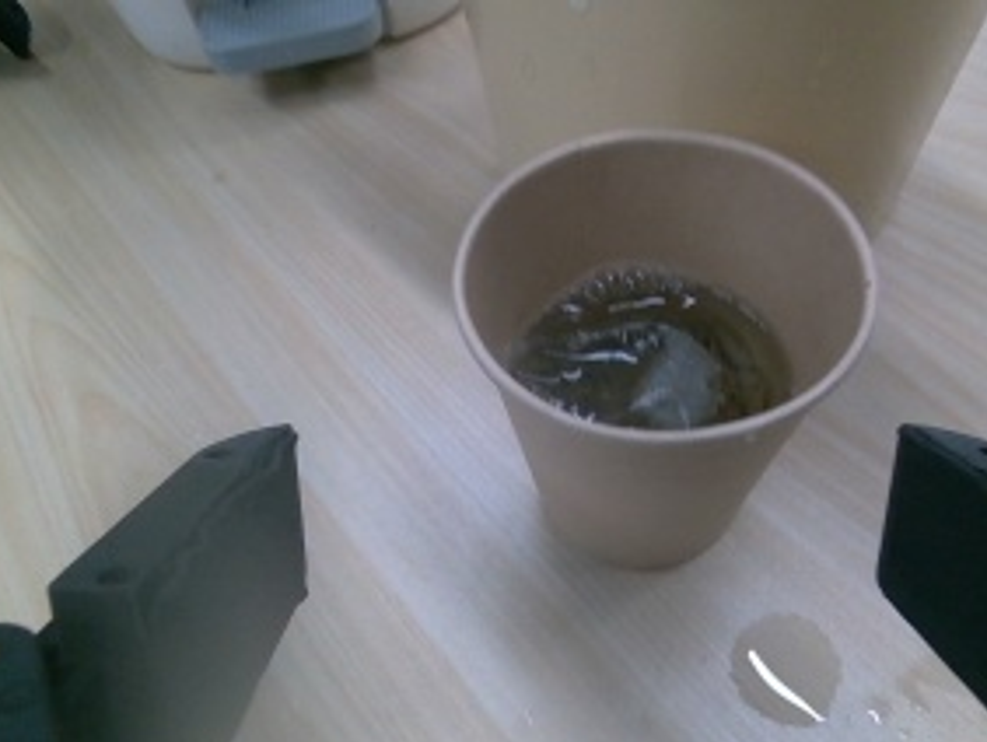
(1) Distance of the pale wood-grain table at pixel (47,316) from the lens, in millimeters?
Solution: 255 millimeters.
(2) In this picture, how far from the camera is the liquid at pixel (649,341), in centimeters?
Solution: 17.0 centimeters.
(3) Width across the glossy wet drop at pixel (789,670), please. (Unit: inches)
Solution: 1.0 inches.
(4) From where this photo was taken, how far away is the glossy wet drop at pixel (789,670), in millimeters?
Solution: 176 millimeters.
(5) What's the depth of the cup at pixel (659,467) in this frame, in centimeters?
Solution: 12.7 centimeters.
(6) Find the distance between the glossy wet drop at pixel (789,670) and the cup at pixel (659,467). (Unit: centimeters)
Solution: 8.0 centimeters.
